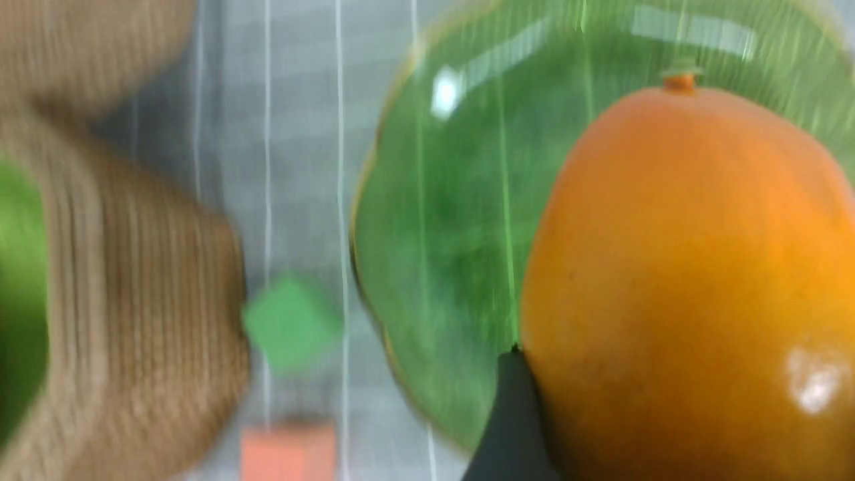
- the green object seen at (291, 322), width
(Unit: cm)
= 4.2
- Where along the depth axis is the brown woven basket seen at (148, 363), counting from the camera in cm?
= 27.2
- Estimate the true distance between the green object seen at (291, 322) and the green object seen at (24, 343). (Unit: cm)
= 19.8
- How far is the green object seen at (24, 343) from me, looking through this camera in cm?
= 38.2
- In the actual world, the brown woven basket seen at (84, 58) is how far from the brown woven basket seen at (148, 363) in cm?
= 15.8
